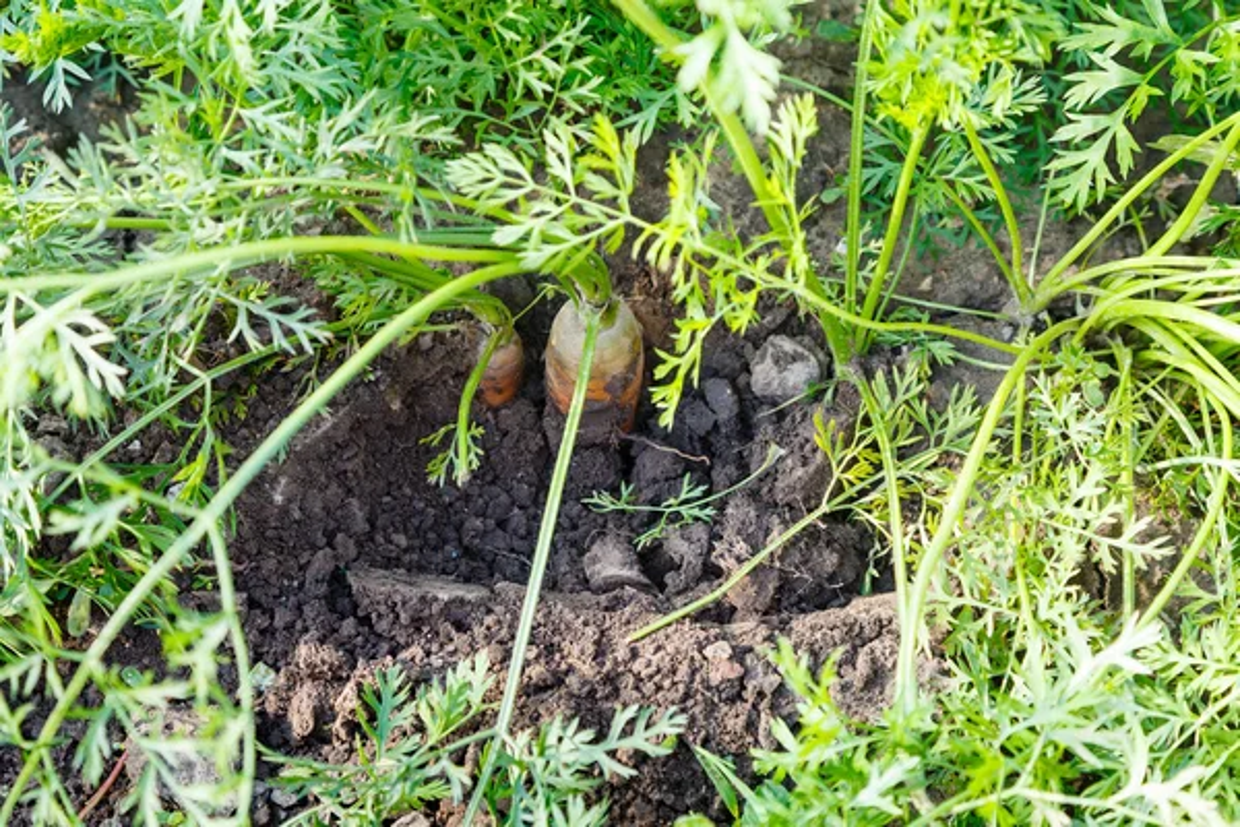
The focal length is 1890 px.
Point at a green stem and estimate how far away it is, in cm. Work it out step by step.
Position in the image: (953, 517)
Edge pixels: (895, 708), (1069, 319)
Size in the image = √((1069 - 895)² + (708 - 319)²) = 426 px
Real size ≈ 13.1 cm
Depth = focal length × real size / size in the image = 1890 × 13.1 / 426 = 58.1 cm
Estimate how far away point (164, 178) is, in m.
0.584
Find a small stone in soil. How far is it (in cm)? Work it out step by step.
Position in the image: (784, 369)
Edge pixels: (751, 379), (817, 360)
Size in the image = √((817 - 751)² + (379 - 360)²) = 69 px
Real size ≈ 2.6 cm
Depth = focal length × real size / size in the image = 1890 × 2.6 / 69 = 71.2 cm
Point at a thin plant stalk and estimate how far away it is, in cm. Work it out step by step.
Position in the image: (538, 563)
Edge pixels: (472, 823), (596, 311)
Size in the image = √((596 - 472)² + (823 - 311)²) = 527 px
Real size ≈ 17.6 cm
Depth = focal length × real size / size in the image = 1890 × 17.6 / 527 = 63.1 cm
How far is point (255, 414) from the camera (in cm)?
70.9
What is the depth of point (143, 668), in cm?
65.8
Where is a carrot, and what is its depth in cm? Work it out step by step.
Position in the image: (604, 369)
Edge pixels: (573, 302), (610, 429)
Size in the image = √((610 - 573)² + (429 - 302)²) = 132 px
Real size ≈ 4.9 cm
Depth = focal length × real size / size in the image = 1890 × 4.9 / 132 = 70.2 cm
